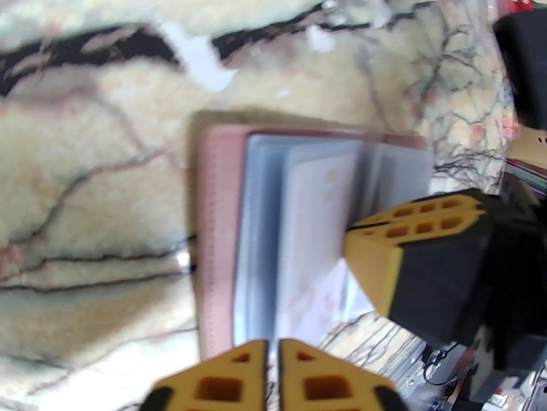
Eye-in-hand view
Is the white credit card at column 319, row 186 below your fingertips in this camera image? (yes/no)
no
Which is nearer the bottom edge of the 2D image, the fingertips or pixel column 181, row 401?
pixel column 181, row 401
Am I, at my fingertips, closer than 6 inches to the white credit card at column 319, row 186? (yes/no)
yes
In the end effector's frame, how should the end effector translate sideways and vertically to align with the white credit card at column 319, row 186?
right 0.9 inches, then up 1.1 inches
